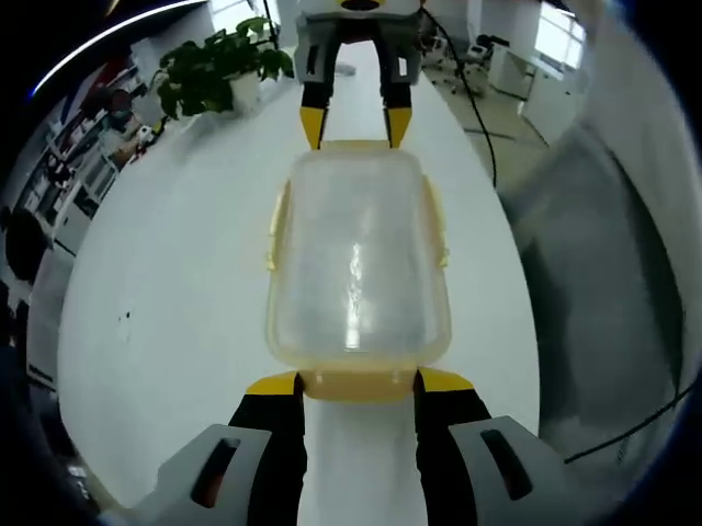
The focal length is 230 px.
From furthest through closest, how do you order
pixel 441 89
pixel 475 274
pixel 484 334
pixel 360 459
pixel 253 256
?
pixel 441 89
pixel 253 256
pixel 475 274
pixel 484 334
pixel 360 459

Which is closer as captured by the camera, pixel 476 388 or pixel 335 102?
pixel 476 388

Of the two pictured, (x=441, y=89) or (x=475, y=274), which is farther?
(x=441, y=89)

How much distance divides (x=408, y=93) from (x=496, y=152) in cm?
190.7

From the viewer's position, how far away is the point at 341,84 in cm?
50.6

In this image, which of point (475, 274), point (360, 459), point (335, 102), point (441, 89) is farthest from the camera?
point (441, 89)

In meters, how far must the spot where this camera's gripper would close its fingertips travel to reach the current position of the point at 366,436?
0.123

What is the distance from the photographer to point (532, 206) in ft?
0.840

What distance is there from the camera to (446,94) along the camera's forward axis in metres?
1.984

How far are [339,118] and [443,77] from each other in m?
3.191

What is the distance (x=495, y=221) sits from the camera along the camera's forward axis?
0.273 meters

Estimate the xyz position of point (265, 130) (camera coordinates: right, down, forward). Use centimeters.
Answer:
(-19.4, -28.2, 40.9)

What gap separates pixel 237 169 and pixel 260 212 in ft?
0.449

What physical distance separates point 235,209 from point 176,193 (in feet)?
0.656

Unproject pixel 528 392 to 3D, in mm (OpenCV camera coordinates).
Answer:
(188, 142, 174)

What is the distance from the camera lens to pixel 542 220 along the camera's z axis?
247 mm

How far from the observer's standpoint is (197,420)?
0.580ft

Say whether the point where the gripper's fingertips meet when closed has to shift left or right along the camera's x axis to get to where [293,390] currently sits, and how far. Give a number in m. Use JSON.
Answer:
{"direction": "left", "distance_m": 0.025}

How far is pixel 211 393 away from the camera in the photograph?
0.635 feet

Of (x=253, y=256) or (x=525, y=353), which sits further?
(x=253, y=256)

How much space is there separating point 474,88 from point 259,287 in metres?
3.303

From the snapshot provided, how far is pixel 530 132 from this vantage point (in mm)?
1701

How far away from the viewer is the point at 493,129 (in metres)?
1.667

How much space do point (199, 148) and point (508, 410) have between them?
29.30 inches

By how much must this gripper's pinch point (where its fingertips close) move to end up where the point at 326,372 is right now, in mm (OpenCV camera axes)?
(-14, 7, -10)

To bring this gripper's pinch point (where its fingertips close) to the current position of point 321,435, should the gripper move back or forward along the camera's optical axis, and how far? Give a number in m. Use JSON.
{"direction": "forward", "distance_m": 0.052}

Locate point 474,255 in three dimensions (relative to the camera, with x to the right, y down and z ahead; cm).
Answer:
(13.9, -1.0, 25.2)
